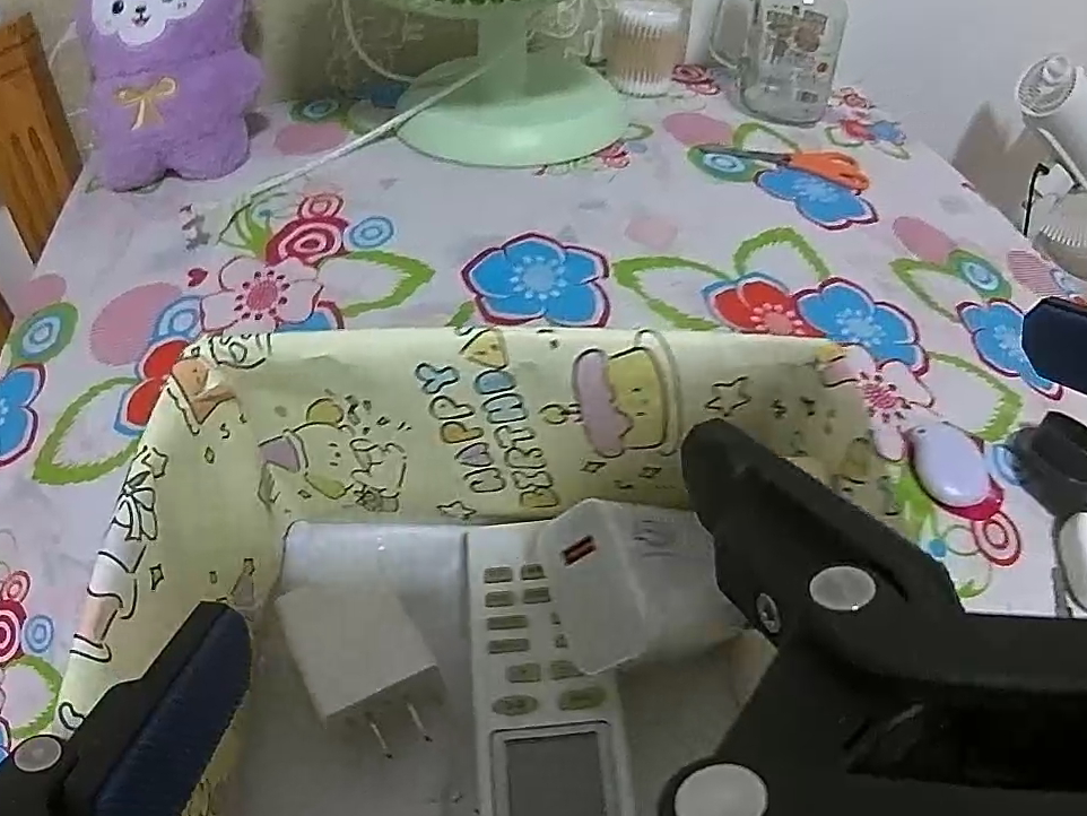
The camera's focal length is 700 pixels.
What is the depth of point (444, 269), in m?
0.365
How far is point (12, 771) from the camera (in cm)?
6.3
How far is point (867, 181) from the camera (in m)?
0.444
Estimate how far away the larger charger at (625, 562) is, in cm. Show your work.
True size: about 4.8 cm
Edges: (600, 500), (665, 659)
Size in pixels = sqrt((665 - 600)^2 + (659 - 500)^2) = 172 px
Distance = focal length * true size / size in pixels = 700 * 4.8 / 172 = 19.5 cm
